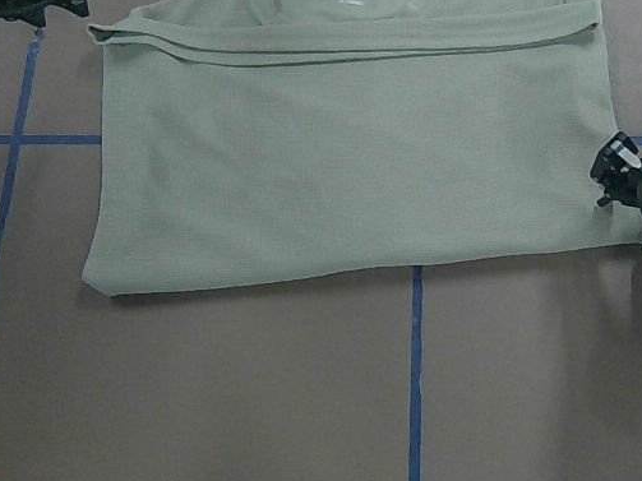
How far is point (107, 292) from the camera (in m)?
0.829
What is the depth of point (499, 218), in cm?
84.3
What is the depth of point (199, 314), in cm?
83.0
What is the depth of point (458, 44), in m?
0.931
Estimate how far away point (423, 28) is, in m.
0.932
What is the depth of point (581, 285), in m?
0.848
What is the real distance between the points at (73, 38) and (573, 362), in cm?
61.3
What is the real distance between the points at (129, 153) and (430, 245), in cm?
31.3
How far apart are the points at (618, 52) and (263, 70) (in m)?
0.369
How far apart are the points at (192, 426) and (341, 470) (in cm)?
14.0
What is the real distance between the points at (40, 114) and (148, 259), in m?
0.211
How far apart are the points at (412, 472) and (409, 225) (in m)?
0.228
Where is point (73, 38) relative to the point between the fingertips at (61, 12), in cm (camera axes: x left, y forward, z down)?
3.9, 12.0, -0.4
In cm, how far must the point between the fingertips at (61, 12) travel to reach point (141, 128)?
12.9
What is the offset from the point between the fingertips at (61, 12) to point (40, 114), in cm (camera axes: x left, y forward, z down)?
5.8, 8.5, 8.0
